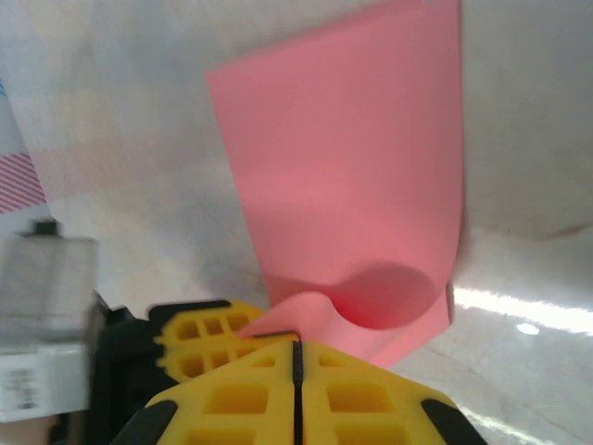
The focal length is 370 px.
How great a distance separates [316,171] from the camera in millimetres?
141

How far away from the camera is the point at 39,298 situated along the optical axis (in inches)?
3.89

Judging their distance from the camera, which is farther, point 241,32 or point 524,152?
point 241,32

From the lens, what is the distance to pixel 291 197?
156mm

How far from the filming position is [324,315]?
6.28 inches

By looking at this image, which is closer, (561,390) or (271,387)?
(271,387)

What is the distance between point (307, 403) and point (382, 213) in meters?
0.077

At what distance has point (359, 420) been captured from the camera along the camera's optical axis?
2.24 inches

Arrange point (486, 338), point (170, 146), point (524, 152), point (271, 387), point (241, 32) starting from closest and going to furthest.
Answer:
point (271, 387)
point (524, 152)
point (486, 338)
point (241, 32)
point (170, 146)

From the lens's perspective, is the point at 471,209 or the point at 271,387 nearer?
the point at 271,387

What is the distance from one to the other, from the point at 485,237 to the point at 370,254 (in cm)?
4.2

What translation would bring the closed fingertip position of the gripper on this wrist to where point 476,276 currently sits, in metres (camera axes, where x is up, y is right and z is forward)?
(0.019, 0.054, 0.015)

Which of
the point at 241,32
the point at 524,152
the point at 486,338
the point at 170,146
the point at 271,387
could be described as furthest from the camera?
the point at 170,146

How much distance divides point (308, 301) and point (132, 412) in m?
0.082

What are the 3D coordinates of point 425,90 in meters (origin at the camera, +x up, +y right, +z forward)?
(0.037, 0.037, 0.101)

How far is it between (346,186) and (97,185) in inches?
11.79

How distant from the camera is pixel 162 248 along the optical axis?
0.279 metres

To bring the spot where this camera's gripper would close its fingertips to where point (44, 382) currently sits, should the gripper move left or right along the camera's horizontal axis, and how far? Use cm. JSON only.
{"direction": "left", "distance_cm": 7.9}

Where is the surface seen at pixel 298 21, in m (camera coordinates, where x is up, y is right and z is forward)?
(0.069, 0.002, 0.124)

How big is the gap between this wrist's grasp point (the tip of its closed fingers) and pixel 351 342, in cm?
6.6

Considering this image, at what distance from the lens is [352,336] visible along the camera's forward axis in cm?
15.2

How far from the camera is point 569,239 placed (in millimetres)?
88

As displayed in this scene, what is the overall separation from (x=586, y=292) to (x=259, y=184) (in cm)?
12.3

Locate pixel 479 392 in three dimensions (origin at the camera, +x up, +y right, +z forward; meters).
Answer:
(-0.056, 0.062, 0.120)

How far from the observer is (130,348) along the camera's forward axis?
0.152 m

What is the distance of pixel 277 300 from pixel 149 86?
0.476 ft

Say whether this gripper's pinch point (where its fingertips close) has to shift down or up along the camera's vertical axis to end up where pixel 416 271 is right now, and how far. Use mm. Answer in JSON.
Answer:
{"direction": "up", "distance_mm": 19}
